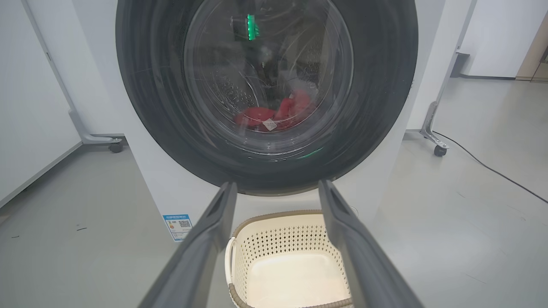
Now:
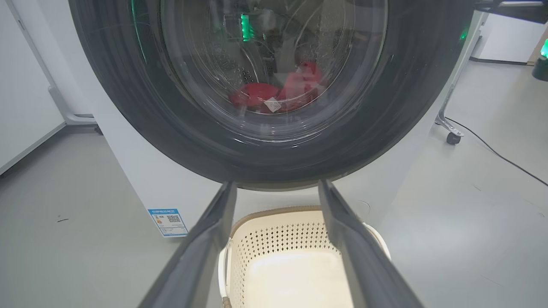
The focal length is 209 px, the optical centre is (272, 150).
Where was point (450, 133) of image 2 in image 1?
[437, 146]
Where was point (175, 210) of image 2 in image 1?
[186, 216]
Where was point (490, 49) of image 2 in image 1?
[479, 66]
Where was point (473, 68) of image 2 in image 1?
[462, 84]
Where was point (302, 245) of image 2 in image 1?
[298, 247]
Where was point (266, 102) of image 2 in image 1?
[264, 122]
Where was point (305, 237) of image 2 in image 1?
[302, 239]
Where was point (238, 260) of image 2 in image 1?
[241, 259]
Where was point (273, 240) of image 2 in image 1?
[272, 242]
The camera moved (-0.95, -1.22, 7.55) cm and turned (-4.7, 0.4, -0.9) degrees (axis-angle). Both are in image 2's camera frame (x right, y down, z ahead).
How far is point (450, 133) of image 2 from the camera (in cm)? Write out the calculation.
In image 1: (437, 146)
Lens distortion: too large to triangulate
Depth ≈ 89.4 cm
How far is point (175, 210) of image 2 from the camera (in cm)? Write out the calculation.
In image 1: (186, 216)
Lens distortion: small
Corrected for the turn = (186, 216) rotated by (4.7, -0.4, 0.9) degrees = (185, 196)
Parallax in y = 196 - 210 = -14 px
Pixels from centre = 196 - 150 = 46 px
Depth = (focal length × move down - pixels from centre × move ahead) / parallax = (209 × (-1.22) - 46 × 7.55) / (-14) = (-254.98 - 347.3) / (-14) = -602.28 / (-14) = 43.0 cm
